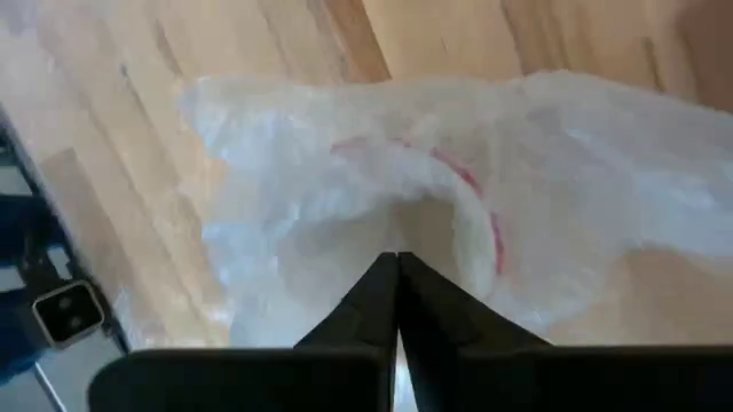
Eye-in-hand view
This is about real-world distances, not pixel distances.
point <107, 333> → point <281, 220> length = 224 mm
point <281, 220> distance from lens = 265 mm
point-to-point distance point <640, 64>–point <473, 164> = 96 mm
